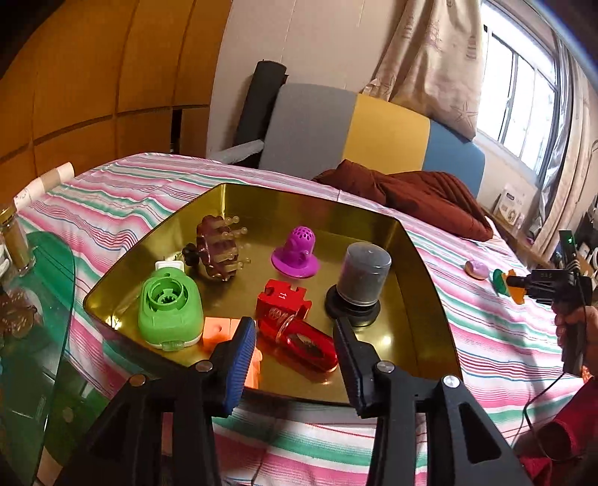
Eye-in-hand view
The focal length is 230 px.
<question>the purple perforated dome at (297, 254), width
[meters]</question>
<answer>0.051 m.</answer>
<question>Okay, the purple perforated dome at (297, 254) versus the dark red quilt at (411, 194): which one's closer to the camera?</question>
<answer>The purple perforated dome.</answer>
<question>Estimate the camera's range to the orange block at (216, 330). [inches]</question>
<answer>6.1 in.</answer>
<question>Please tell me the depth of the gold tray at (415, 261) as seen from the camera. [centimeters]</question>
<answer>23.4 cm.</answer>
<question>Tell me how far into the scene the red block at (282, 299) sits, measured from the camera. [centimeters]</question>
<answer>19.8 cm.</answer>
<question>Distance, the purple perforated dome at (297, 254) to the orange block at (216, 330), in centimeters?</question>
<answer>12.3 cm.</answer>
